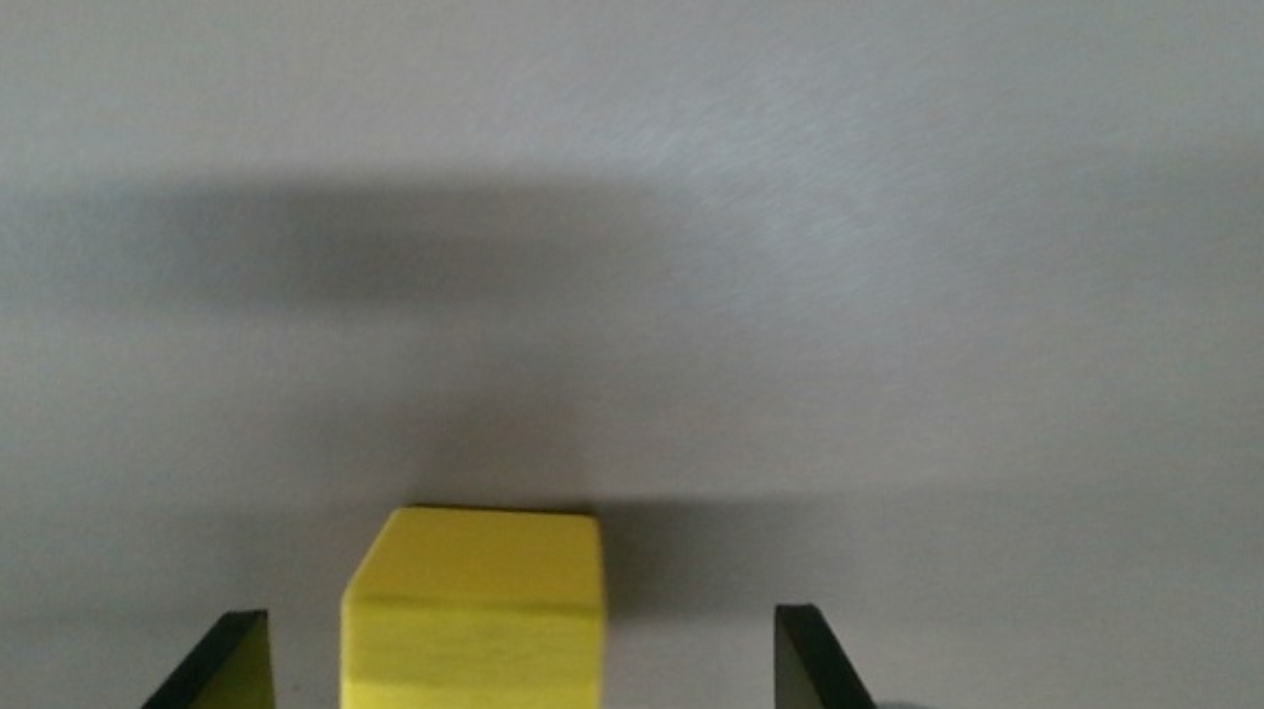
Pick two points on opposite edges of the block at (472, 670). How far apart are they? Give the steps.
Actual size ≈ 5.0 cm
Opposite edges: (340, 664), (603, 677)
Apparent size = √((603 − 340)² + (677 − 664)²) = 263 px
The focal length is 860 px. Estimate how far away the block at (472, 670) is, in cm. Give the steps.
Distance from the camera = focal length × actual size / apparent size = 860 × 5.0 / 263 = 16.3 cm
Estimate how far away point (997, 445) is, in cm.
20.7
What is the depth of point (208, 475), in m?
0.207
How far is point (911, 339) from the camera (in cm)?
20.4
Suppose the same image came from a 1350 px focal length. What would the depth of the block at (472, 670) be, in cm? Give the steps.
Distance from the camera = focal length × actual size / apparent size = 1350 × 5.0 / 263 = 25.7 cm
